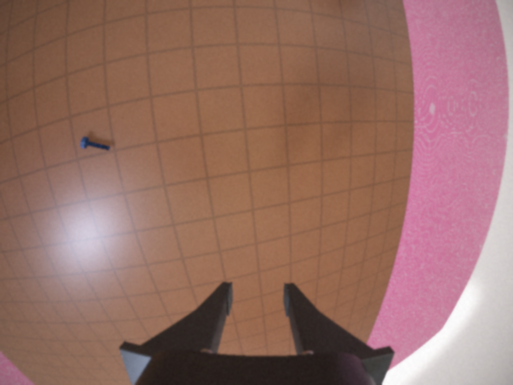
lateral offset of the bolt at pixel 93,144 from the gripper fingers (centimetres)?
left by 16 cm
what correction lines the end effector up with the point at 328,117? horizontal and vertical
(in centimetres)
right by 8 cm, up by 15 cm
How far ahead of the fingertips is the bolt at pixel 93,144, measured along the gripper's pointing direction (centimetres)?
roughly 4 cm
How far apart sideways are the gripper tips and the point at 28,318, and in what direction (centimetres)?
left by 38 cm
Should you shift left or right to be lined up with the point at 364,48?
right
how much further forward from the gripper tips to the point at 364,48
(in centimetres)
roughly 10 cm
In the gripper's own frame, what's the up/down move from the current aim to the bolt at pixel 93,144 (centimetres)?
up by 11 cm
